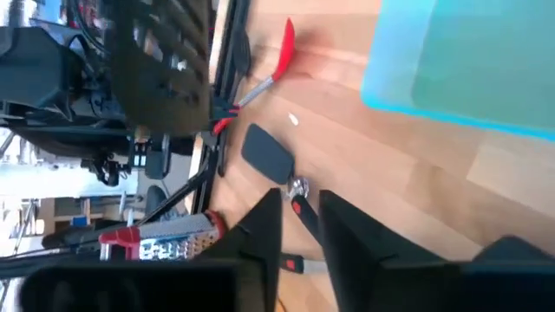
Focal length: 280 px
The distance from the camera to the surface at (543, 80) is 21.5 centimeters.
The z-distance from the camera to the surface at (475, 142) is 25.1 centimeters.
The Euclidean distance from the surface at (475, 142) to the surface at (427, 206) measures 7.7 centimeters.
